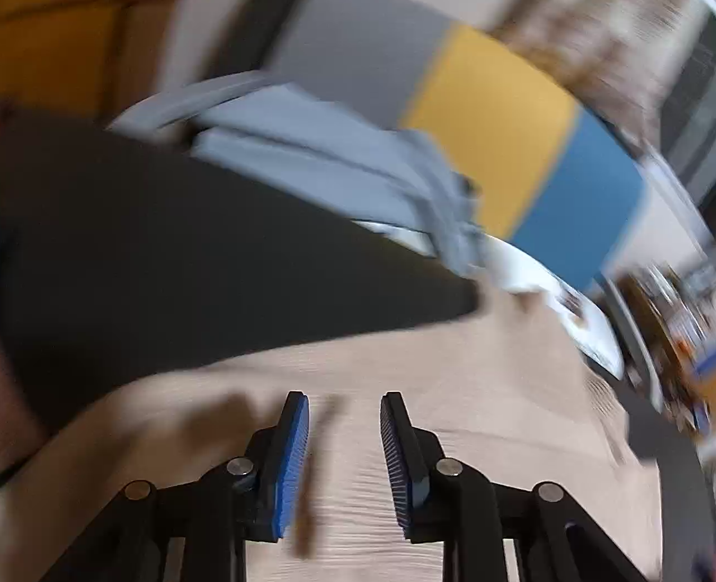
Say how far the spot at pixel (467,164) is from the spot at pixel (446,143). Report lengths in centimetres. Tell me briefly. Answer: ~7.4 centimeters
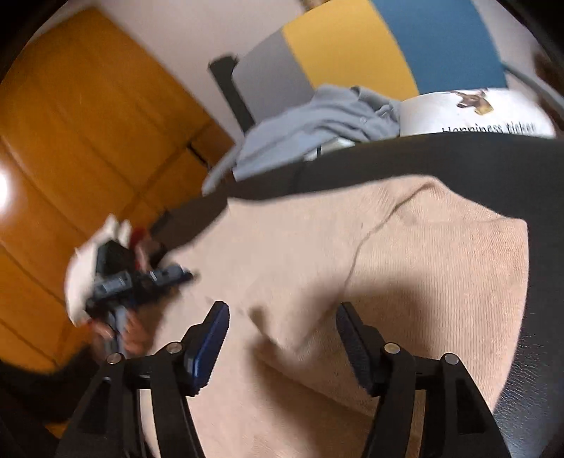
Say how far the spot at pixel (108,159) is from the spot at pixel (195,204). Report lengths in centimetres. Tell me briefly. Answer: ~75.6 centimeters
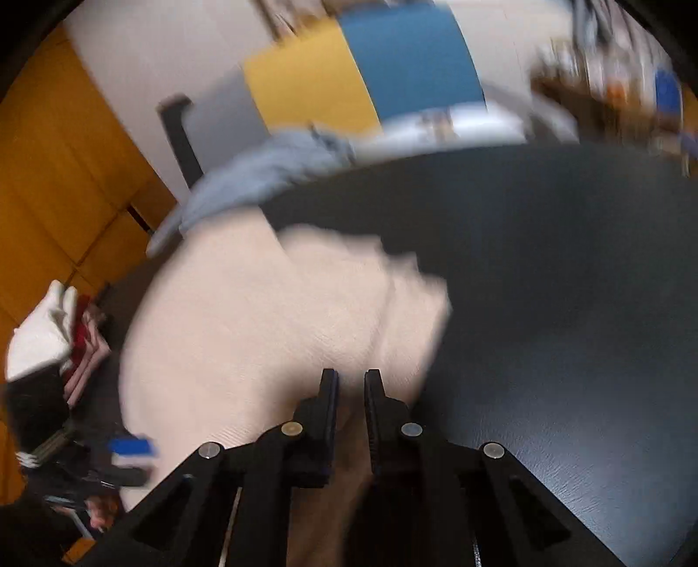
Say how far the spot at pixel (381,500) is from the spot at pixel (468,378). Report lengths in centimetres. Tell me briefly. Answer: ~8.1 centimeters
